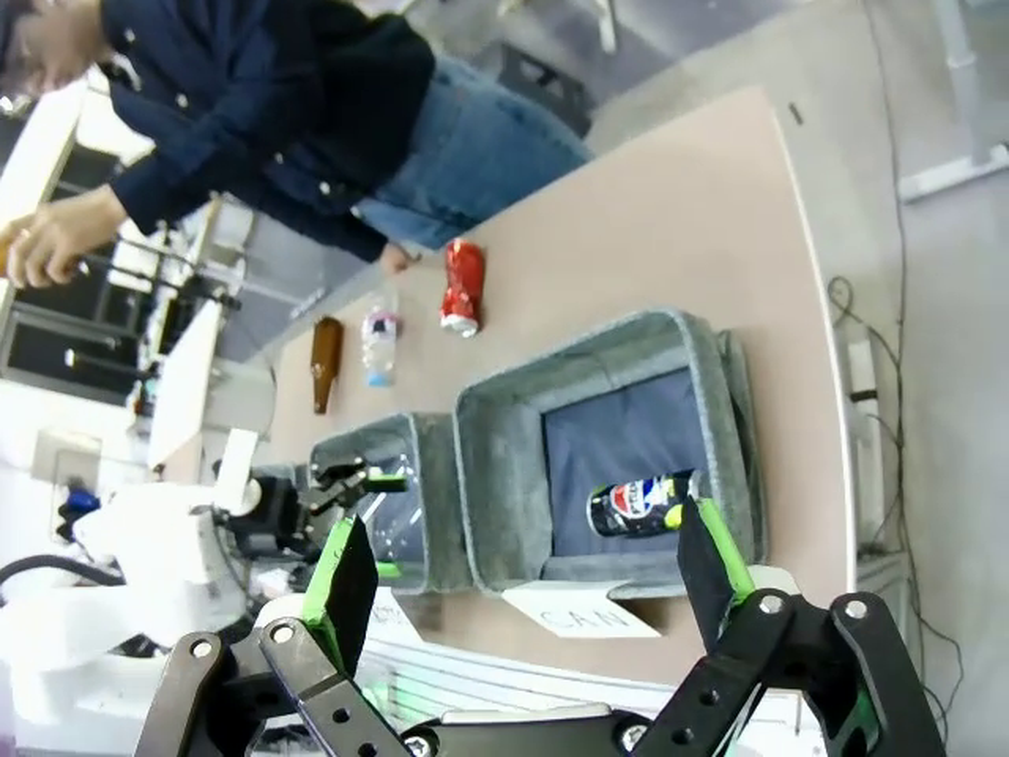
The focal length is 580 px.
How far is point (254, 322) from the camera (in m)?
4.225
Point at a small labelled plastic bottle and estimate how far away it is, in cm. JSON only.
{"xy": [380, 344], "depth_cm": 91.1}
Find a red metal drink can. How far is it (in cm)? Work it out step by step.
Pixel: (459, 289)
Edges: (459, 333), (466, 240)
Apparent size = sqrt((466 - 459)^2 + (333 - 240)^2) = 93 px
True size ≈ 13.3 cm
Depth = focal length * true size / apparent size = 580 * 13.3 / 93 = 82.9 cm
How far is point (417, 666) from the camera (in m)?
0.939
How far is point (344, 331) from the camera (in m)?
1.103
